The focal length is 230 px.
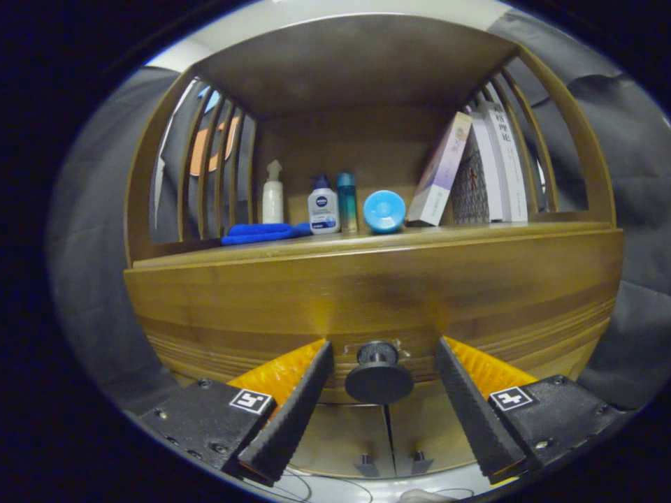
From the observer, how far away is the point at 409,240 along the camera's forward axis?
0.13 meters

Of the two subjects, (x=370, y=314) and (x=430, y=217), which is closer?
(x=370, y=314)

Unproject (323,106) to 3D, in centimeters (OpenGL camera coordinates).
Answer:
(-5.5, 40.3, -43.8)

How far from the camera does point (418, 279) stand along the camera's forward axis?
0.13 meters

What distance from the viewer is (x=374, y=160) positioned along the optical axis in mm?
458

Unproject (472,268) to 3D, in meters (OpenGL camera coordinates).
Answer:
(0.086, -0.012, -0.122)

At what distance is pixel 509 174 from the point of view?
0.25m

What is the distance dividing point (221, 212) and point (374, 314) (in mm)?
366

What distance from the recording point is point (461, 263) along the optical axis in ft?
0.40

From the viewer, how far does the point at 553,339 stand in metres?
0.12

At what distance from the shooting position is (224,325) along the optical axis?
0.16 m

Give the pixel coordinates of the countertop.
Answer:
(460, 231)

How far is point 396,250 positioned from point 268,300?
0.09 metres

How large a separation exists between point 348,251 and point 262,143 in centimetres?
52.0

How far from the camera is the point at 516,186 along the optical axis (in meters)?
0.25

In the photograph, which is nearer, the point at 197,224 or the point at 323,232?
the point at 197,224

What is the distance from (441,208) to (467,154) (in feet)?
0.52

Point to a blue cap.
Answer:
(384,212)

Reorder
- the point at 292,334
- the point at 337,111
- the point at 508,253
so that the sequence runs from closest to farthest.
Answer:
the point at 508,253 < the point at 292,334 < the point at 337,111
